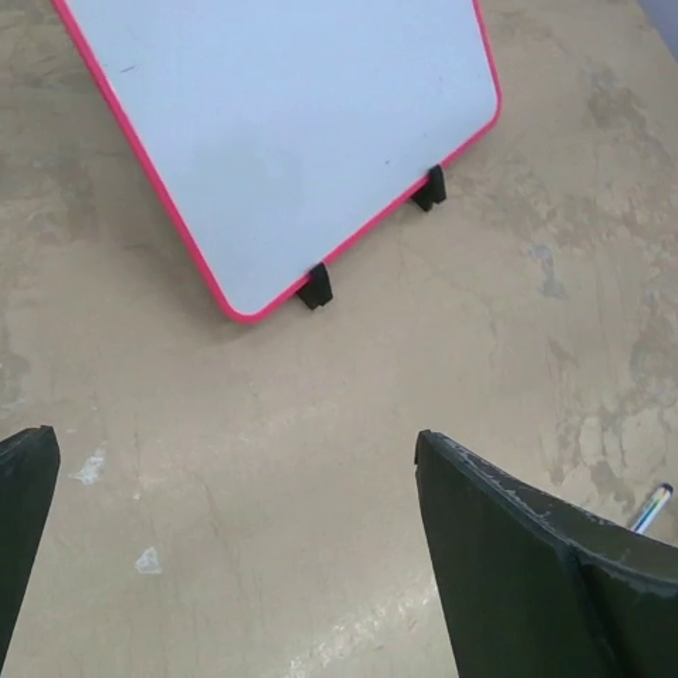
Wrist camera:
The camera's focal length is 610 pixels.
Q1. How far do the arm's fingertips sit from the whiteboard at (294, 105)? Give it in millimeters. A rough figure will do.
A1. 331

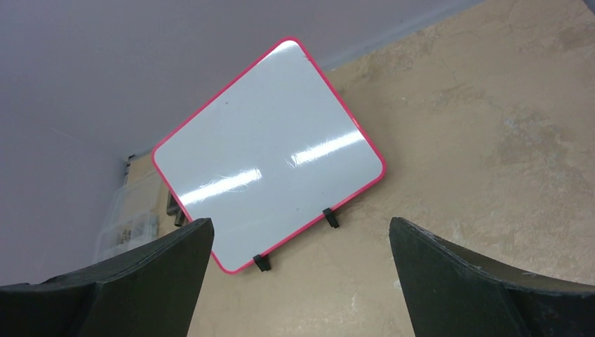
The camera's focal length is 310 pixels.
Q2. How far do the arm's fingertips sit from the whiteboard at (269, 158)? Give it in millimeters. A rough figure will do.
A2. 377

